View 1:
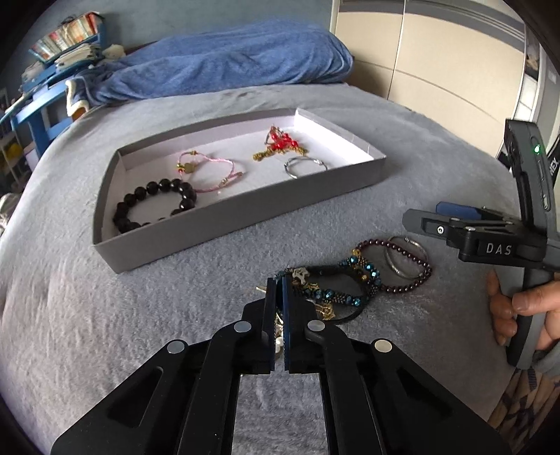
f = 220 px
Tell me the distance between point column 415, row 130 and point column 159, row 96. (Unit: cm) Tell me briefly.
93.6 cm or so.

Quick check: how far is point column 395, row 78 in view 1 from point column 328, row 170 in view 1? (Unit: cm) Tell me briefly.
I'd say 157.8 cm.

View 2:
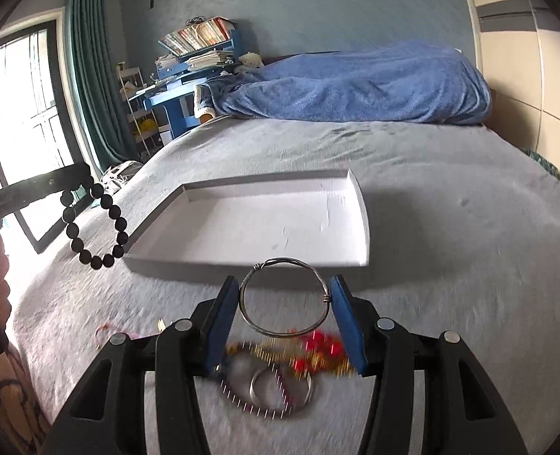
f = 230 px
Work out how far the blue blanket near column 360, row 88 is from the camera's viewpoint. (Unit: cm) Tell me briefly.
78.6 cm.

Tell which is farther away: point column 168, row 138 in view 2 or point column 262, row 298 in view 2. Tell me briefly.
That's point column 168, row 138 in view 2.

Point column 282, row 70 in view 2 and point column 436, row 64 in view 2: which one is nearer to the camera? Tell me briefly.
Point column 436, row 64 in view 2, by the look of it.

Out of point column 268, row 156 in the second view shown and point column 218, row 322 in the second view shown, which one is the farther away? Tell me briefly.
That's point column 268, row 156 in the second view shown.

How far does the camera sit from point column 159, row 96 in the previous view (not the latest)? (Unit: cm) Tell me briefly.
It's roughly 66.4 cm from the lens.

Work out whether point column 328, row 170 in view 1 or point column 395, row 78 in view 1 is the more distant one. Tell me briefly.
It's point column 395, row 78 in view 1.

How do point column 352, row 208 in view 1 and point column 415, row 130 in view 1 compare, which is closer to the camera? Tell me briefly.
That would be point column 352, row 208 in view 1.

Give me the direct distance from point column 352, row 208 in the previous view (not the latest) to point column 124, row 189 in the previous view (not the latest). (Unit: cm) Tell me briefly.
Best guess: 26.0 cm.

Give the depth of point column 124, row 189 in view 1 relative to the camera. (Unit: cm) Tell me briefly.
20.7 cm.

